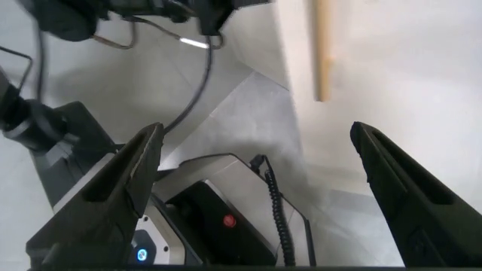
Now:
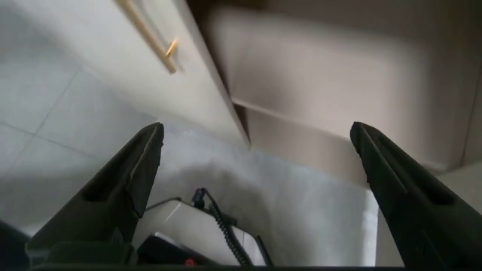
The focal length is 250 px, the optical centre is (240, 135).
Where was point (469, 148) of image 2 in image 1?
out of view
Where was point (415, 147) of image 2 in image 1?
out of view
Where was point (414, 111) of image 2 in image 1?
out of view
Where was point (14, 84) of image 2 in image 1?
out of view
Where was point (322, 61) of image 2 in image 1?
out of view
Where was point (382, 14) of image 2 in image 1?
out of view
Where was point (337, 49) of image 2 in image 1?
out of view
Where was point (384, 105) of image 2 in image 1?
out of view
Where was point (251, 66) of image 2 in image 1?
out of view
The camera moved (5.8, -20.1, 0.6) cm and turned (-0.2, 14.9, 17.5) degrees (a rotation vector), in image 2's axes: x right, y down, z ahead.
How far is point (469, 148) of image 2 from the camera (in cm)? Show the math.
In image 1: out of view, so can't triangulate
Depth by eye: about 37.7 cm
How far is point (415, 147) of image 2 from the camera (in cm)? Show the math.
In image 1: out of view, so can't triangulate
Depth by eye: about 41.0 cm
